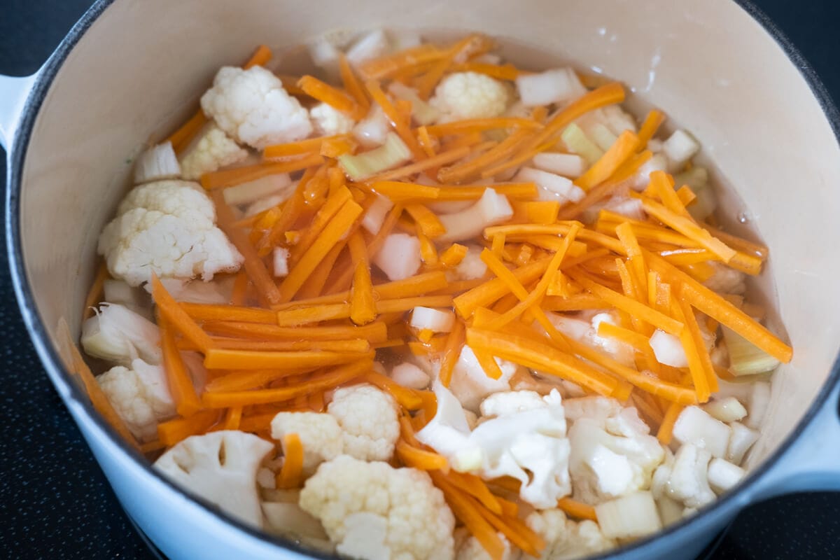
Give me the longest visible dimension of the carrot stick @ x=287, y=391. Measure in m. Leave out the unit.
0.051
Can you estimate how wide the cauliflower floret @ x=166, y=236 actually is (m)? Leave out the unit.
0.040
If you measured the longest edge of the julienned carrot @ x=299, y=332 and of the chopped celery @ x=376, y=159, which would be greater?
julienned carrot
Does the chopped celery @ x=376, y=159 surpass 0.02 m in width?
no
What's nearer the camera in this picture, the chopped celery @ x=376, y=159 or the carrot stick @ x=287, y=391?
carrot stick
